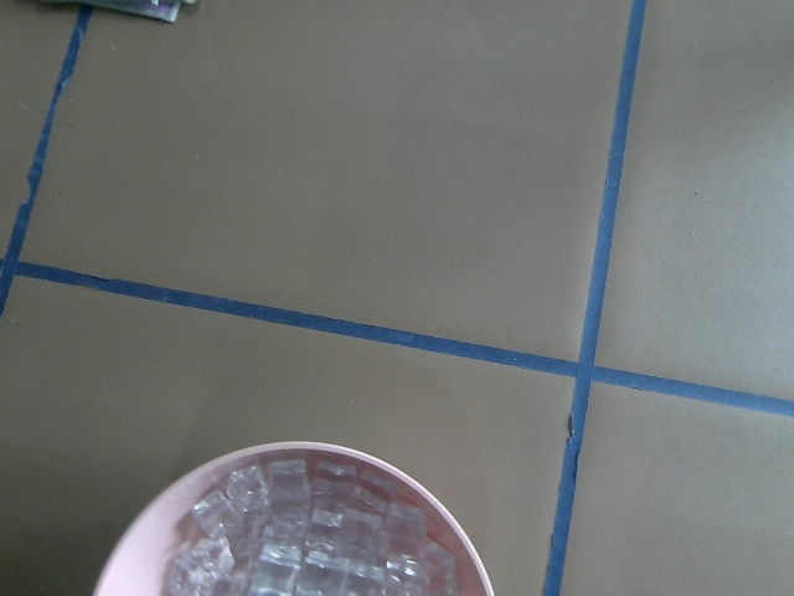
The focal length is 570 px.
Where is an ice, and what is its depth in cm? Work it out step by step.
Position in the image: (214, 512)
Opposite edges: (203, 499), (231, 534)
Size in pixels = sqrt((231 - 203)^2 + (534 - 499)^2) = 45 px
Physical size: about 2.6 cm
Distance from the camera = focal length * physical size / size in pixels = 570 * 2.6 / 45 = 32.9 cm
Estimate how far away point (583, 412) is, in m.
0.380
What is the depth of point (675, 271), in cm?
39.2
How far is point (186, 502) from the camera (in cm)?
31.2
